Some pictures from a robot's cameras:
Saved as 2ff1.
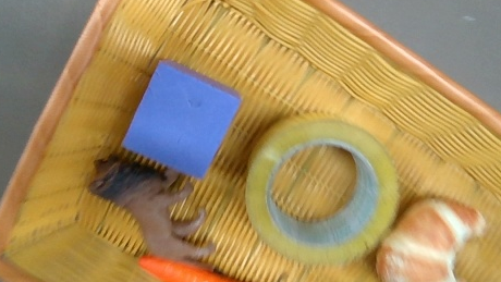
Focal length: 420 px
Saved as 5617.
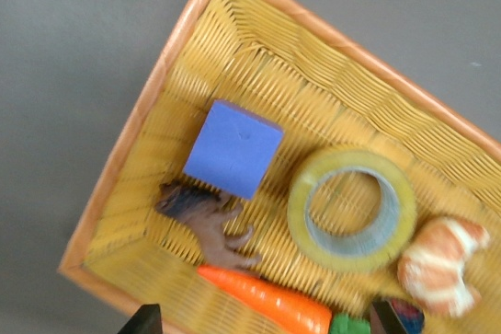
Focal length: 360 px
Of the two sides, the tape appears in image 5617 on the right.
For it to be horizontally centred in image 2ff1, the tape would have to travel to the left.
